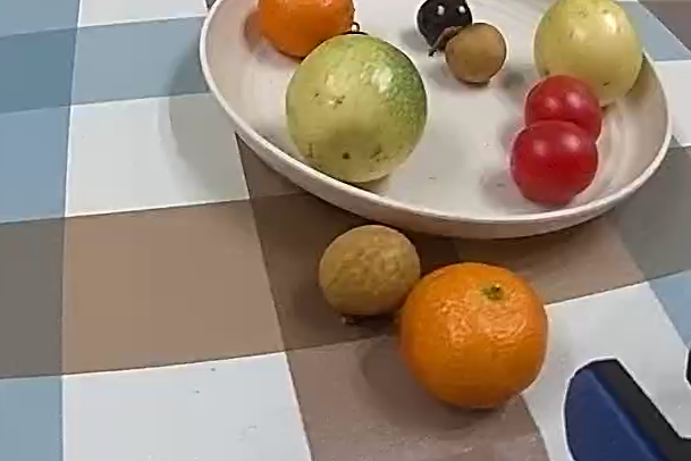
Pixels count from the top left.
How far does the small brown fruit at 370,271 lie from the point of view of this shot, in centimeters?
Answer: 22.9 centimeters
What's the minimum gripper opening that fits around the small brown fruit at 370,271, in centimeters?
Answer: 3.6 centimeters
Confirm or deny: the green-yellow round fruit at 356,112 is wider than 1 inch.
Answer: yes
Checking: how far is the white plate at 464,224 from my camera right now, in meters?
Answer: 0.241 meters
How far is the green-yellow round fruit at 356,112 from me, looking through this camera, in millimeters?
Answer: 256 millimeters
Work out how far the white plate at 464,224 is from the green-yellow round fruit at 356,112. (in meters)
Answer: 0.057 meters
